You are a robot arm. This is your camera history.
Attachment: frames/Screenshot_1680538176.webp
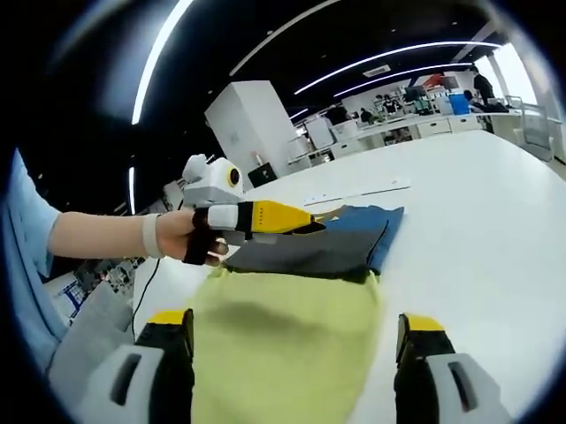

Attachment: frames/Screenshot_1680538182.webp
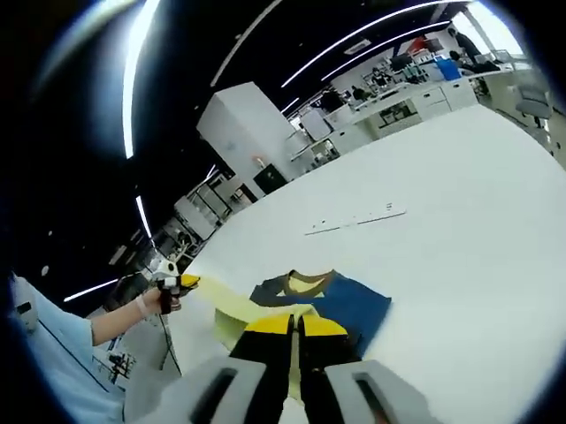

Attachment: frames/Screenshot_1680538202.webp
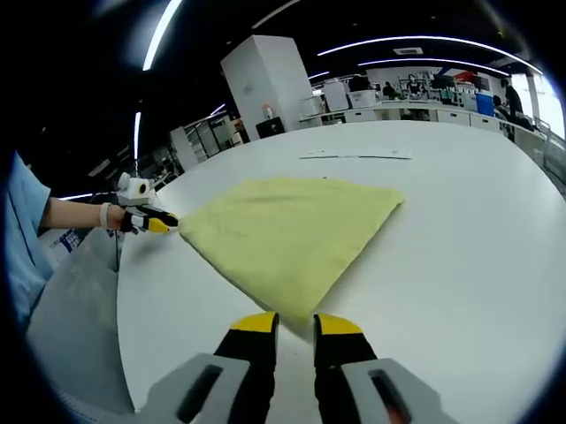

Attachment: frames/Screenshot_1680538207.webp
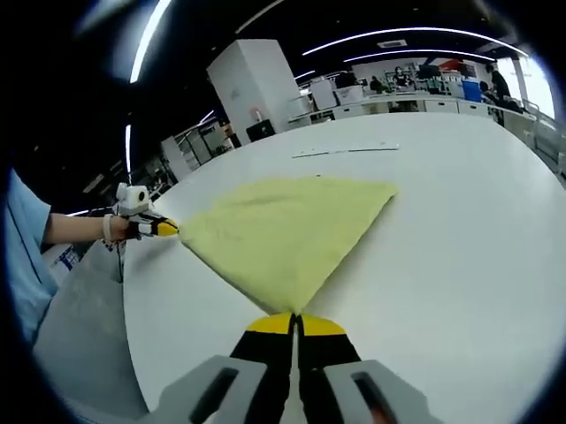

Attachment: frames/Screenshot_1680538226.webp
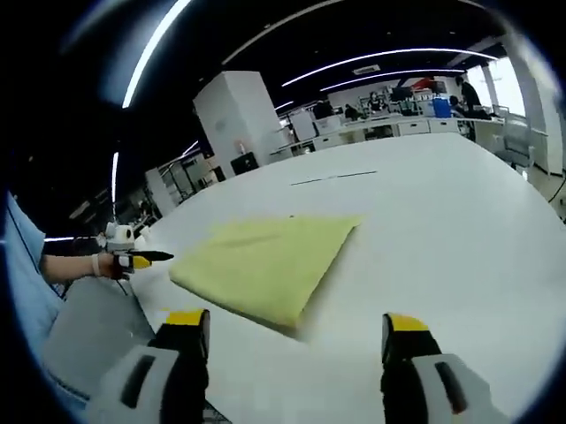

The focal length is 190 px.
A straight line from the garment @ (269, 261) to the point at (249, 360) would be 6.2 inches long.
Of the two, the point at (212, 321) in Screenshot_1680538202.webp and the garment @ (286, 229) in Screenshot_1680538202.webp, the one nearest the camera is the point at (212, 321) in Screenshot_1680538202.webp.
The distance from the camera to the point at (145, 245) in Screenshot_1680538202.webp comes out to 14.5 inches.
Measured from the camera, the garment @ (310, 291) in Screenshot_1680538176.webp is 8.5 inches away.
